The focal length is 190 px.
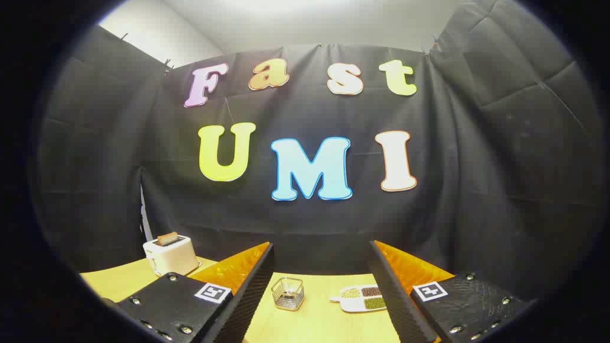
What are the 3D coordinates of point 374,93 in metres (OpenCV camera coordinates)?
(0.323, -0.426, 0.815)

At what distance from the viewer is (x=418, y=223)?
2.304 feet

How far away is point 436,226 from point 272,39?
2.824m

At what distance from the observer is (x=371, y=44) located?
34.03 inches

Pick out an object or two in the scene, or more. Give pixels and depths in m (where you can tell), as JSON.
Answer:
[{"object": "white divided dish", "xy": [365, 298], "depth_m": 0.438}, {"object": "white toaster", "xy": [170, 254], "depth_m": 0.504}, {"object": "yellow wooden table", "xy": [322, 333]}, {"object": "small clear glass cup", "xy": [287, 293]}]

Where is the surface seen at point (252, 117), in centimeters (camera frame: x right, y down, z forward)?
(-25.4, -29.4, 87.8)

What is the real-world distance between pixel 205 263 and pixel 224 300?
0.879 metres

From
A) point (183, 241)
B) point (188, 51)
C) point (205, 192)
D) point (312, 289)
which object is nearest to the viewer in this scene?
point (312, 289)

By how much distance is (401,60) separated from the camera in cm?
81.9

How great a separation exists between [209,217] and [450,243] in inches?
43.10

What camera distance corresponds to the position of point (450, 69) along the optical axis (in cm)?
61.6

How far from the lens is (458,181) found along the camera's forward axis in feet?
2.028

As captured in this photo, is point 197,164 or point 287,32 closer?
point 197,164

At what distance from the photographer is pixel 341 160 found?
792mm

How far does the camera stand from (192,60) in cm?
177.1

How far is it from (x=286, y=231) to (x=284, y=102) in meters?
0.671

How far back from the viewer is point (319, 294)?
1.676 ft

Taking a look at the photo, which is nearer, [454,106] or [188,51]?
[454,106]
